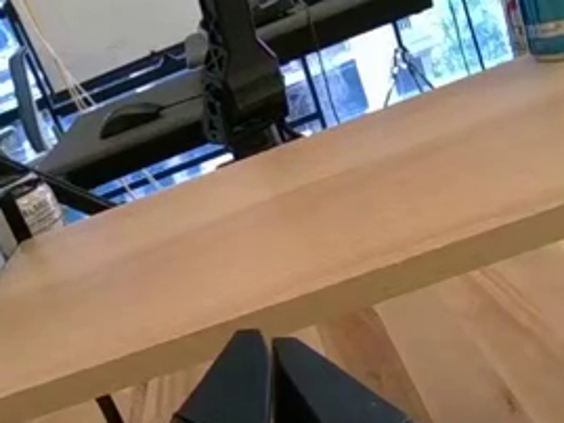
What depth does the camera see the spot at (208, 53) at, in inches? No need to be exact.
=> 28 inches
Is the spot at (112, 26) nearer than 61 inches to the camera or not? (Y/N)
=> N
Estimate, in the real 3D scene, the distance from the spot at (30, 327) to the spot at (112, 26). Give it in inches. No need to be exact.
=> 142 inches
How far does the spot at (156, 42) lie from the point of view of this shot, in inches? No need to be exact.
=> 146 inches
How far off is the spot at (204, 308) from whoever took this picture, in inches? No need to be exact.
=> 9 inches
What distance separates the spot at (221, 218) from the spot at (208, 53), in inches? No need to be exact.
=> 17 inches
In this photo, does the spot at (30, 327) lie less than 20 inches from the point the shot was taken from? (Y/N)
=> Y
